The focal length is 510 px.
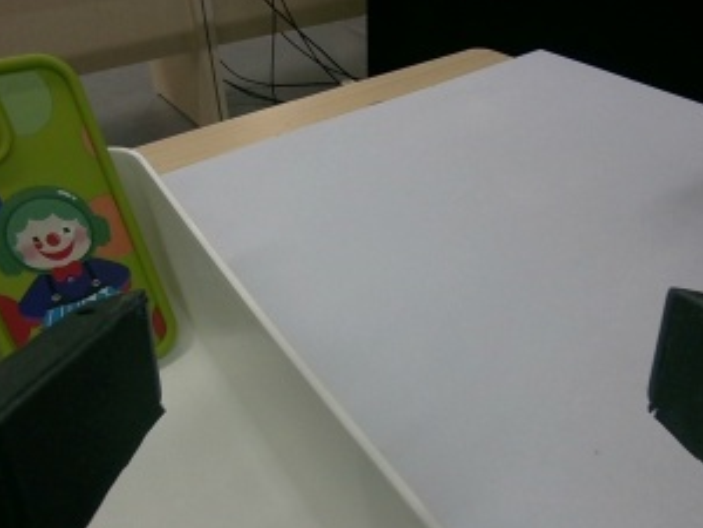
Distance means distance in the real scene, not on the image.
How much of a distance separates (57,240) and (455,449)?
0.688ft

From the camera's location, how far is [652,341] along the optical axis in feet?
0.952

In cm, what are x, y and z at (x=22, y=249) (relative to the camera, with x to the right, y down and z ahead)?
(-14.8, -0.6, 23.1)

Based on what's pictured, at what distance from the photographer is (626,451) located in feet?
0.779

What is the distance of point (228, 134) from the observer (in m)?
0.520

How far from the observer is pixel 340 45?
2.499 m

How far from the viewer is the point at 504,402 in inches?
10.13

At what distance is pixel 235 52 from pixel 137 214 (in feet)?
7.772

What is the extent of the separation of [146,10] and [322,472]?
165.9 cm

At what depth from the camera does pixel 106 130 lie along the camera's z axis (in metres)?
1.902

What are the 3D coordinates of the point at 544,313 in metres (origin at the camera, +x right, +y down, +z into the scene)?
(0.118, 0.030, 0.306)

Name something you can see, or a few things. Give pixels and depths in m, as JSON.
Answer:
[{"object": "tray", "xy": [254, 367], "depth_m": 0.197}, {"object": "phone case", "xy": [31, 212], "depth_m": 0.231}]

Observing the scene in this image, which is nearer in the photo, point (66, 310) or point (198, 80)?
point (66, 310)

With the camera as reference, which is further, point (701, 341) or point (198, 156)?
point (198, 156)

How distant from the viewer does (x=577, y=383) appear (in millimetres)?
267

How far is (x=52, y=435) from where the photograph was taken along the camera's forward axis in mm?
63

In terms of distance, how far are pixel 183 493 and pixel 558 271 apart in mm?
259

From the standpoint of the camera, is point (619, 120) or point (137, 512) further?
point (619, 120)
